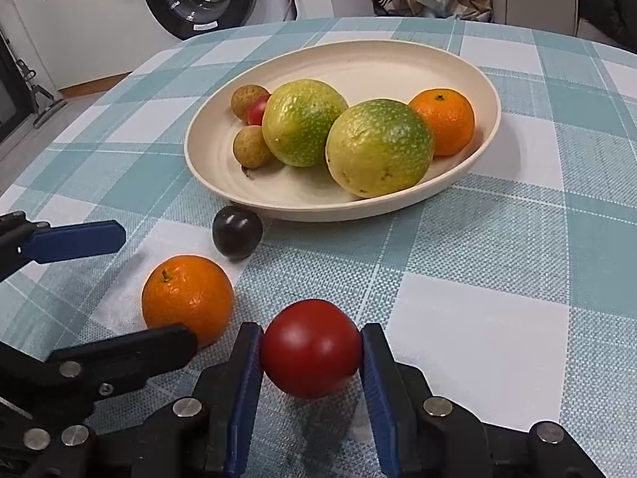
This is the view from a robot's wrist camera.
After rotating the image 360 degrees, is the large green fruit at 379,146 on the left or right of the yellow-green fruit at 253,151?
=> right
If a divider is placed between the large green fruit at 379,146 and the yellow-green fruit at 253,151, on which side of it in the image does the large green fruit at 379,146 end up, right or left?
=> right
